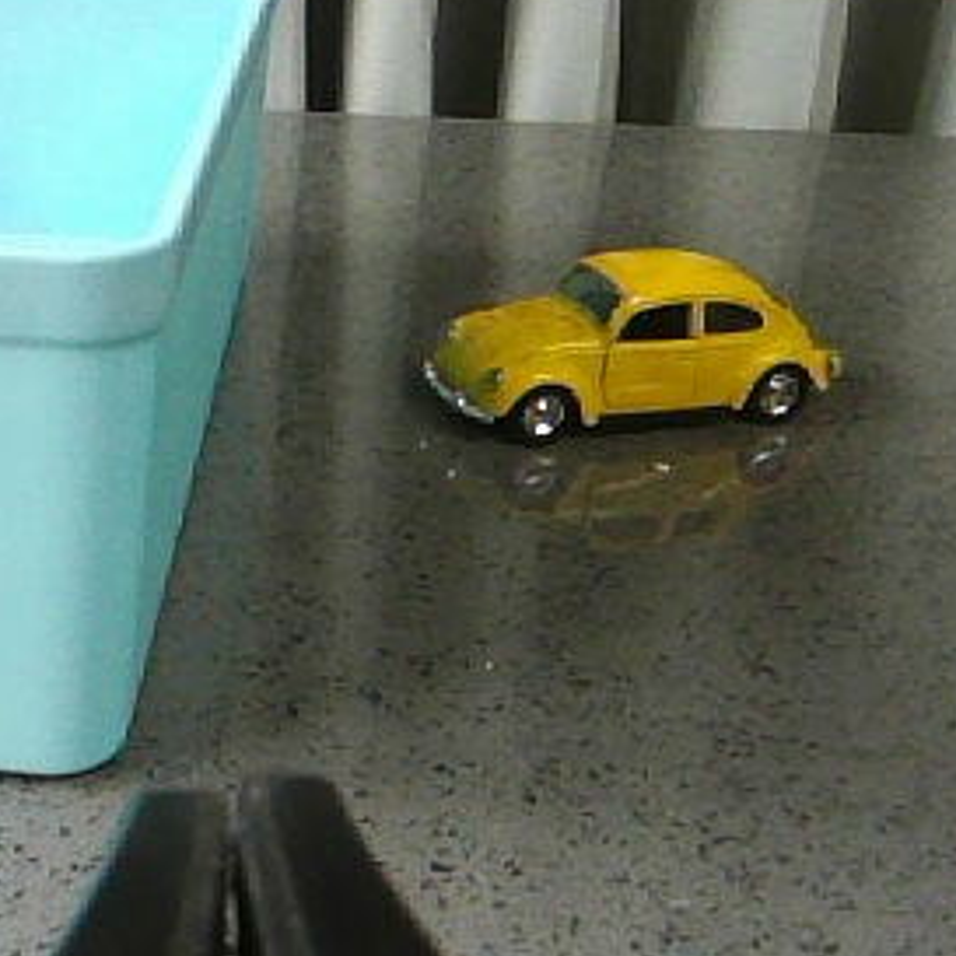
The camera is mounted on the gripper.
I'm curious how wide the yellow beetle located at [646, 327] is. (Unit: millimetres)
Close to 43mm.
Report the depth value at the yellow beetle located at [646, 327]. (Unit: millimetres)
The camera is 449mm from the yellow beetle located at [646, 327].
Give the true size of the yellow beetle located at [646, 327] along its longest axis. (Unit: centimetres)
10.2cm.
